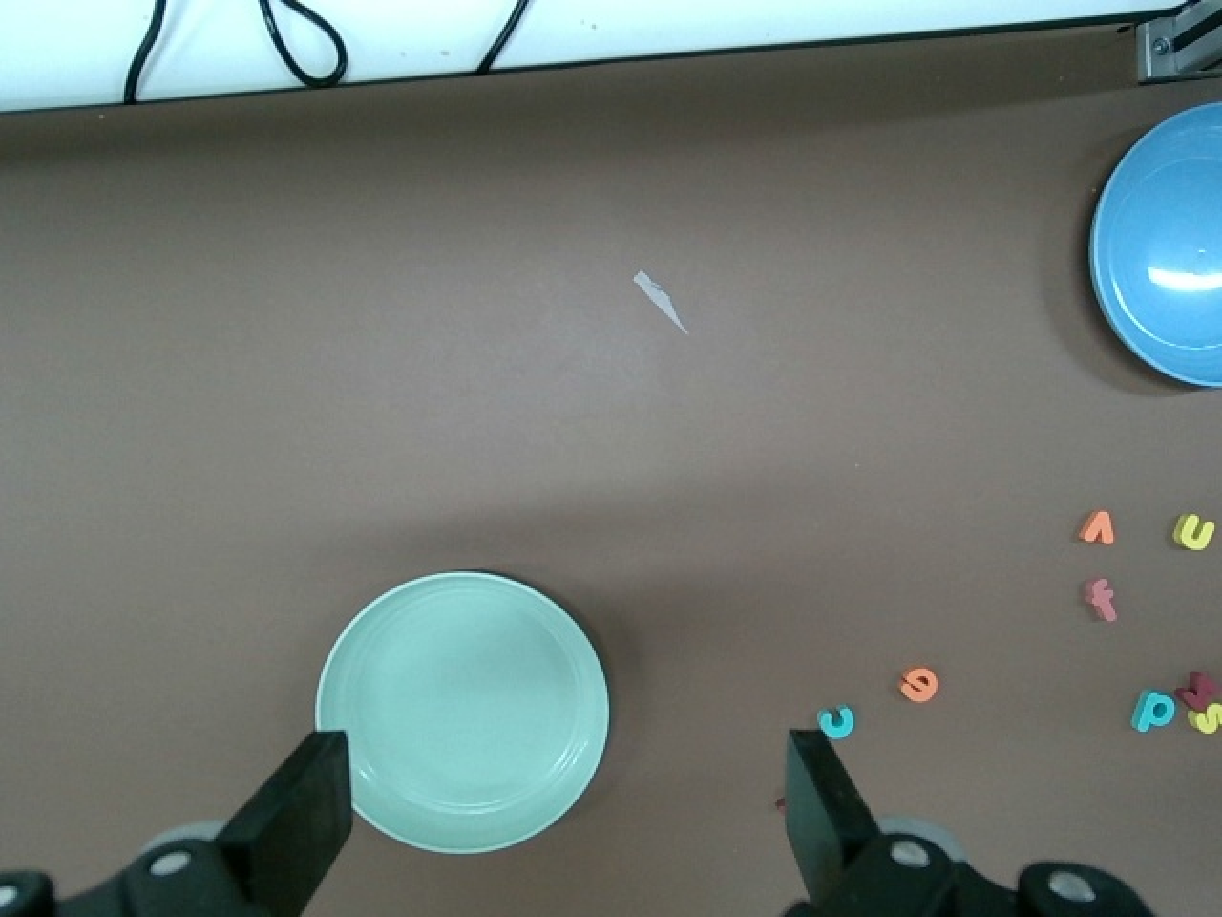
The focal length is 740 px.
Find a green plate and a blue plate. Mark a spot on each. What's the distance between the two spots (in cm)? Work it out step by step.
Green plate: pixel (466, 711), depth ≈ 52.3 cm
Blue plate: pixel (1165, 249), depth ≈ 52.8 cm
Gap across the image ≈ 60.0 cm
Depth gap = 52.8 − 52.3 = 0.5 cm
Total distance = √(gap across the image² + depth gap²) = √(60.0² + 0.5²) = 60.0 cm
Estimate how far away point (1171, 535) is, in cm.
54.8
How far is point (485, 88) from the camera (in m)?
0.499
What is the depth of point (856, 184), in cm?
51.7
